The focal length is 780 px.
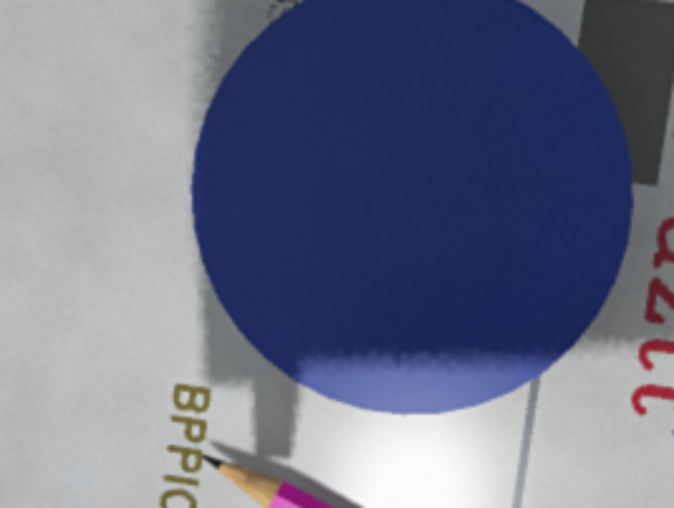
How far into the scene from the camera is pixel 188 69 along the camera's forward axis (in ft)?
0.529

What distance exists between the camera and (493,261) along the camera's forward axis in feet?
0.497

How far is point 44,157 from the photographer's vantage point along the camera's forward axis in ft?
0.554

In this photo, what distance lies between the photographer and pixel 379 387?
159 millimetres

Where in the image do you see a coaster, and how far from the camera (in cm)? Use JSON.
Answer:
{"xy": [412, 193], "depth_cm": 15.3}

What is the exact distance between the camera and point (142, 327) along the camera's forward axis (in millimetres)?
170

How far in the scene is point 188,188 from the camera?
0.540ft
